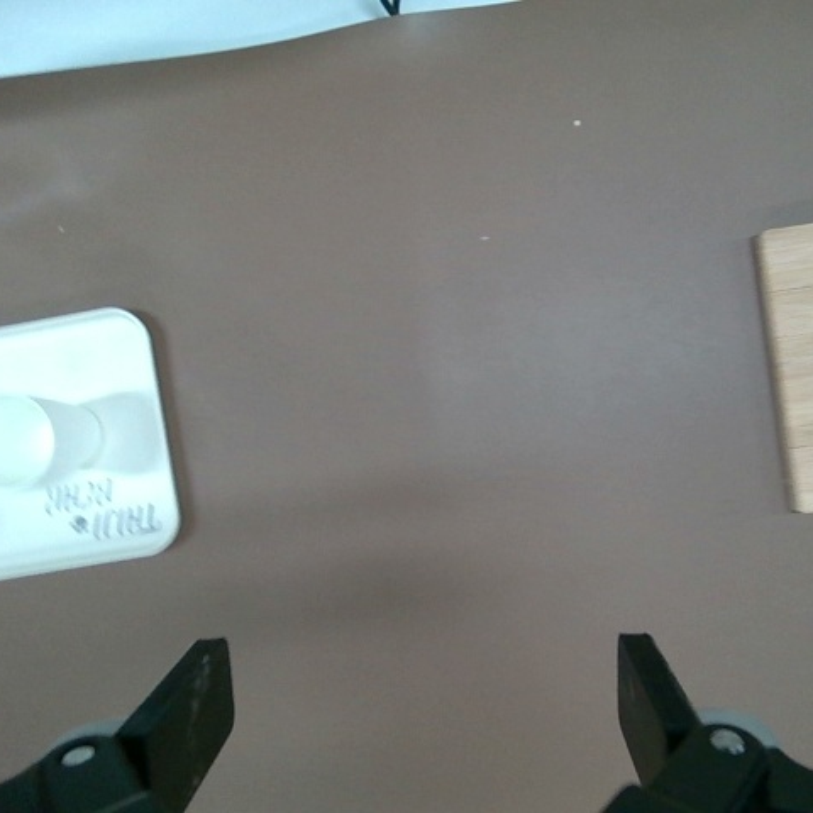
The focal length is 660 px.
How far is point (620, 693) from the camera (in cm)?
14.6
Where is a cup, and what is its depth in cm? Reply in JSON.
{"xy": [7, 437], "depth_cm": 51.3}
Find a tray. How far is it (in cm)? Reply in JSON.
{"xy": [110, 348], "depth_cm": 58.2}
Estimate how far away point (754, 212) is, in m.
0.555
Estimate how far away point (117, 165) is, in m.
0.582
